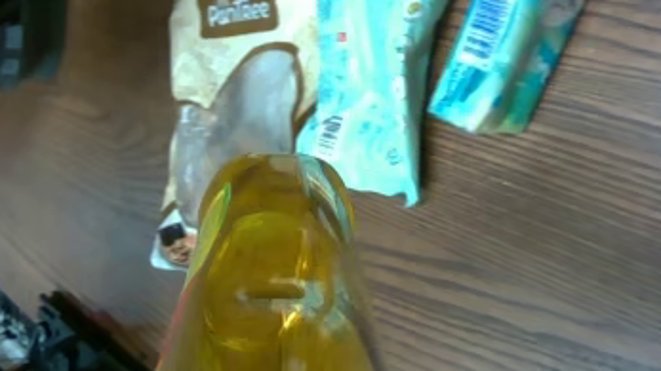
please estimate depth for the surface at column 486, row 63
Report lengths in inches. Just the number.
10.3
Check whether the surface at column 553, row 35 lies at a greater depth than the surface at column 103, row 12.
No
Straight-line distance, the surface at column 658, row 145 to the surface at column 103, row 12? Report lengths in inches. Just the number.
17.7
